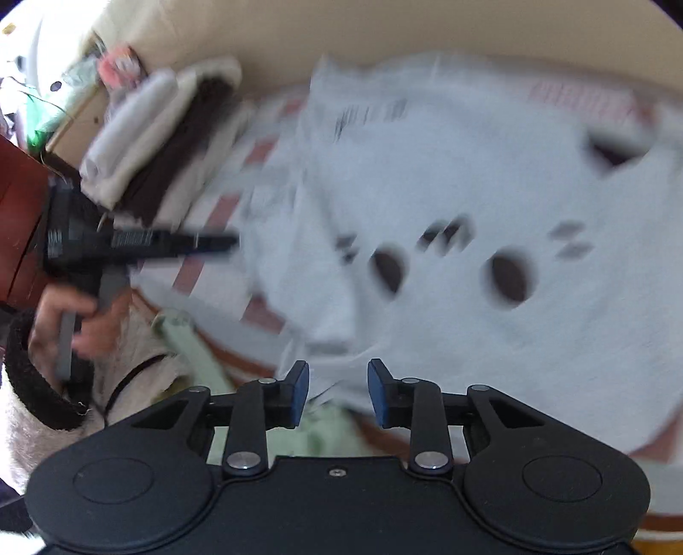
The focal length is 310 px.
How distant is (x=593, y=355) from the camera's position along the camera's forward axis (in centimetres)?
17.5

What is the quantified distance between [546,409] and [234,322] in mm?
350

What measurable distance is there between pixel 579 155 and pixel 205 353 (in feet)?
1.67

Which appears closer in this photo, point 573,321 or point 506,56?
point 573,321

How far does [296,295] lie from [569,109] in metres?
0.42

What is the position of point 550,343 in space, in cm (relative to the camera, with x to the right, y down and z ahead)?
(16.9, 4.4, 19.9)

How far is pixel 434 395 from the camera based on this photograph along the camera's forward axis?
8.2cm

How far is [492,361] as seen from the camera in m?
0.22

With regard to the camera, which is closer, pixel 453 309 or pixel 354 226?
pixel 453 309

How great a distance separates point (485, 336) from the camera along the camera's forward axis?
0.23 metres

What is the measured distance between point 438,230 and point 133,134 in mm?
531

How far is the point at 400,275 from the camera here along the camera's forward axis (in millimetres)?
288

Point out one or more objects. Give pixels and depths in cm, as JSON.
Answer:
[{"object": "pale green cloth", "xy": [192, 341], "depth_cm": 39.1}]

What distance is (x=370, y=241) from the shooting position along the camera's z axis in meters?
0.32

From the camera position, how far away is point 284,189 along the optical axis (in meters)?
0.44

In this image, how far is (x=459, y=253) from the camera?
10.50 inches

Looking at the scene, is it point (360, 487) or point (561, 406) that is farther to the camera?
point (561, 406)

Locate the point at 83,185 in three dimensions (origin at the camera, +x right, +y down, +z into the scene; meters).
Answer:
(-0.432, -0.177, 0.388)
